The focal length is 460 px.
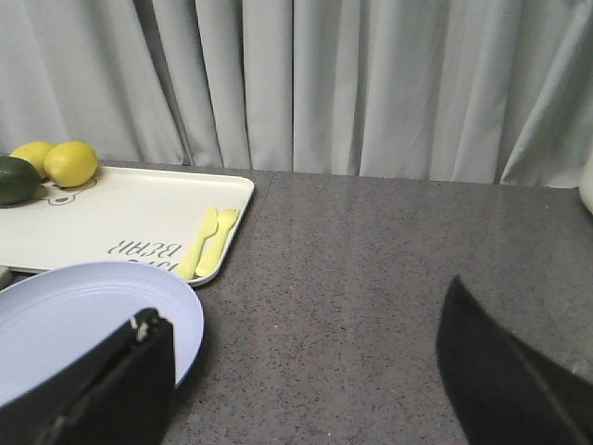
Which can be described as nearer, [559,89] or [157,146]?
[559,89]

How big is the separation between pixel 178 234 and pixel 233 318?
0.173m

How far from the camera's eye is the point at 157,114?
74.0 cm

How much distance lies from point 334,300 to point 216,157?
38.8 centimetres

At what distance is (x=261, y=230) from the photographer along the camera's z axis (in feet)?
2.004

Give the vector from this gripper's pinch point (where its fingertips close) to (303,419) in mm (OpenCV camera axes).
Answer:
(5, 135, 254)

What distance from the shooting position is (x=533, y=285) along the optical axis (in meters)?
0.523

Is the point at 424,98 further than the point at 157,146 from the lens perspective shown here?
No

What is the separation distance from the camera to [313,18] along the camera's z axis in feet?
2.044

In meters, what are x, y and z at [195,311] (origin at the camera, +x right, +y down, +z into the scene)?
(-0.094, 0.095, 0.435)

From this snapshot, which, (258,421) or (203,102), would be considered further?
(203,102)

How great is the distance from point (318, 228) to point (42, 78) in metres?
0.512

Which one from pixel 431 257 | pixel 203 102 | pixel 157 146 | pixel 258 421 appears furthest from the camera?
pixel 157 146

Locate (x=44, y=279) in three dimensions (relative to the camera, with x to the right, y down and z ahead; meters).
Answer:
(-0.256, 0.069, 0.473)

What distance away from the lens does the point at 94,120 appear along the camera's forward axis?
2.508ft

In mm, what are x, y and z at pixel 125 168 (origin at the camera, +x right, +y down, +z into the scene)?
(-269, -70, 734)

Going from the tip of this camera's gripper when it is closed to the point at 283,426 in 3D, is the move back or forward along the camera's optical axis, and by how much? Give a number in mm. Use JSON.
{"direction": "forward", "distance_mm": 248}

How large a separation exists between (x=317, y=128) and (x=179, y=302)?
38.1 cm

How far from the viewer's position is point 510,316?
1.567ft

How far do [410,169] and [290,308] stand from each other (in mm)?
375

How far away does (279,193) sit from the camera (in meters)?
0.703

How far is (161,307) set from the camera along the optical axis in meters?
0.466

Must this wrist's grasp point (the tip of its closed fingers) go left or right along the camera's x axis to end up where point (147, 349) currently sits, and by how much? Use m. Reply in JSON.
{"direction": "left", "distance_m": 0.034}

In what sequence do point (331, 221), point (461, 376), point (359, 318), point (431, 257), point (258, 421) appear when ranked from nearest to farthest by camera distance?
point (461, 376)
point (258, 421)
point (359, 318)
point (431, 257)
point (331, 221)

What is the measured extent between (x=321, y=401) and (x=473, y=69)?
0.501m

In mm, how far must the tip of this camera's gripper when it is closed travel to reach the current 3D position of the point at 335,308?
376

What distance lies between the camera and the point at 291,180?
2.432ft
